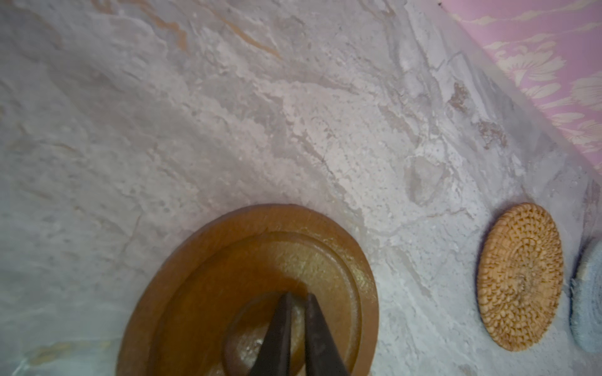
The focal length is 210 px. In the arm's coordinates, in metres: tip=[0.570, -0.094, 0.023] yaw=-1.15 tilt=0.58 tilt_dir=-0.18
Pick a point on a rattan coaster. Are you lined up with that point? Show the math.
Rattan coaster: at (519, 279)
Spot straight below the gripper: (289, 295)
Gap right in the picture ≈ 0.186 m
Gap up in the picture ≈ -0.018 m (measured in the arm's xy plane; from this camera angle, the point appears above the landing spot)
Picture right, in the arm's axes = (cos(yaw), sin(yaw)) = (cos(-1.15), sin(-1.15)) = (0.408, -0.913)
Picture up, in the arm's axes = (-sin(yaw), cos(yaw)) = (0.913, 0.408)
Move = gap right × picture right + gap up × picture up = 0.186 × (0.408, -0.913) + (-0.018) × (0.913, 0.408) = (0.059, -0.177) m
New position = tip + move = (0.570, -0.094) + (0.059, -0.177) = (0.629, -0.271) m
Distance to move = √(0.059² + (-0.177)²) = 0.187 m
Lined up (within 0.02 m)? 0.187 ≥ 0.02, so no
